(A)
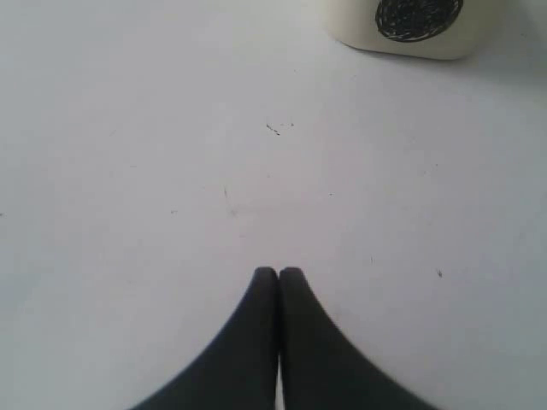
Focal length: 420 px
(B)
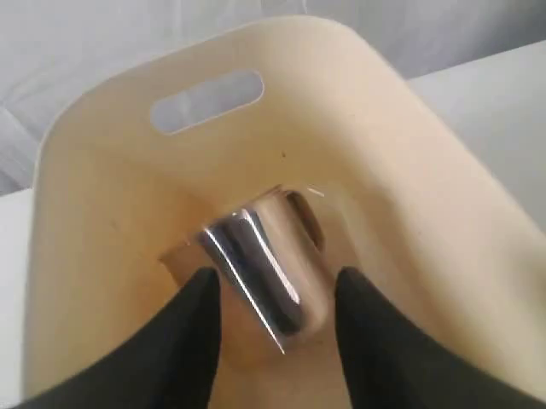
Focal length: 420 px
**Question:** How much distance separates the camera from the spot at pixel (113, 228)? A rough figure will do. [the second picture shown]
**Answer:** Close to 24 cm.

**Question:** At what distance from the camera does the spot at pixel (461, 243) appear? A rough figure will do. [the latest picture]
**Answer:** It's 17 cm away.

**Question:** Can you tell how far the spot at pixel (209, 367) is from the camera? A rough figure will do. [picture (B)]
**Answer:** Estimated at 10 cm.

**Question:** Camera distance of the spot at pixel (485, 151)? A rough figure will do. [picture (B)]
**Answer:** 34 cm or so.

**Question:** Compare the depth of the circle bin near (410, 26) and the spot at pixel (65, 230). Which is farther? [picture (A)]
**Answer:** Probably the circle bin near (410, 26).

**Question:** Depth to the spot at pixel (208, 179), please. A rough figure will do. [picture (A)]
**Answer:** 28 cm, roughly.

